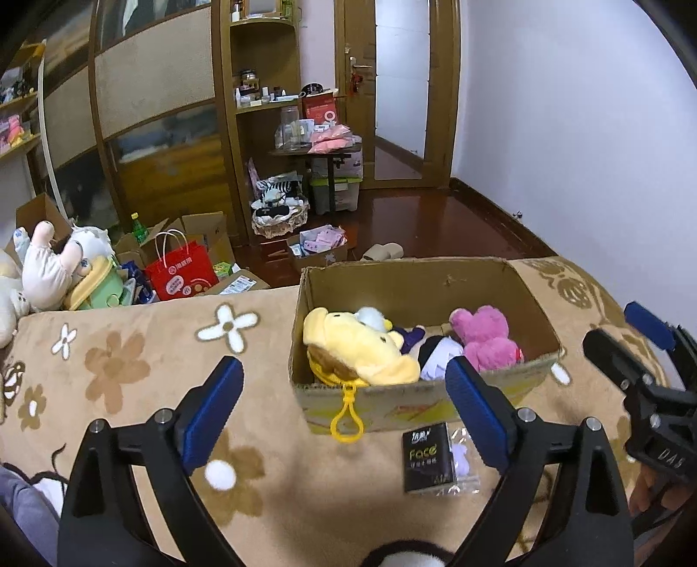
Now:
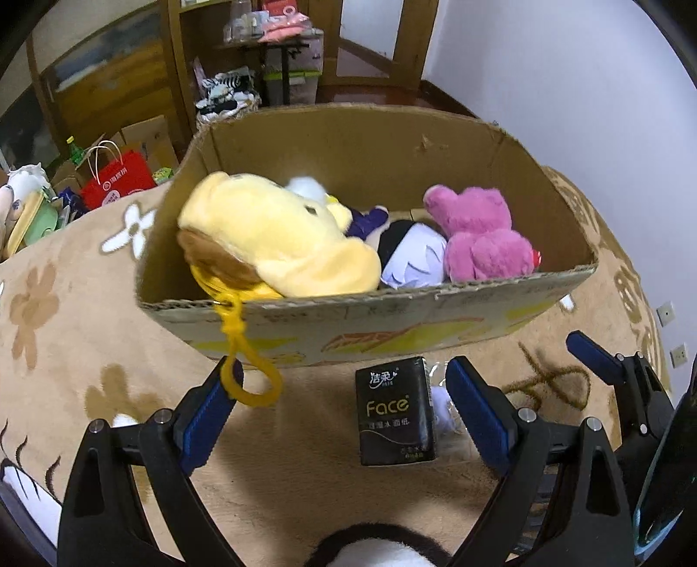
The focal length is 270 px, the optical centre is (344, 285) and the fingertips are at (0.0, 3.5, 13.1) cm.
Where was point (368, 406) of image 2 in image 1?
[410, 453]
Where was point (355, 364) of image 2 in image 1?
[402, 429]
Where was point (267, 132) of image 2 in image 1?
[345, 277]
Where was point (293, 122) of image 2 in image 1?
[361, 271]
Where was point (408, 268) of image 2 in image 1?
[437, 368]
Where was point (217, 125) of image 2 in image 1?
[312, 269]
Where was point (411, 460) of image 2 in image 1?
[437, 484]
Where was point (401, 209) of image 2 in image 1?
[435, 324]
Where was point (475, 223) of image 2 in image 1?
[481, 336]
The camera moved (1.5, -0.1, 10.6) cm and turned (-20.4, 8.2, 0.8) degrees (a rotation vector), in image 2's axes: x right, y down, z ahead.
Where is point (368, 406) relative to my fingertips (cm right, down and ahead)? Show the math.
Match in image 1: (410, 453)
Lens distortion: too large to triangulate
Depth by eye ≈ 15.0 cm
Right of the camera ≈ 1.4 cm
Down from the camera ≈ 7.3 cm
Offset = (right, down, depth) − fingertips = (1.4, 7.3, 15.0) − (0.0, 3.5, 13.1) = (1.4, 3.8, 1.9) cm
Would the fingertips close on that exact spot? no
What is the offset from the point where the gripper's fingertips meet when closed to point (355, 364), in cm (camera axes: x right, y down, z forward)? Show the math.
Match in image 1: (402, 429)
Lens distortion: too large to triangulate
Depth by eye ≈ 18.4 cm
Right of the camera ≈ 0.8 cm
Down from the camera ≈ 5.6 cm
Offset = (right, down, depth) − fingertips = (0.8, 5.6, 18.4) − (0.0, 3.5, 13.1) = (0.8, 2.1, 5.3) cm
Would the fingertips close on that exact spot? no
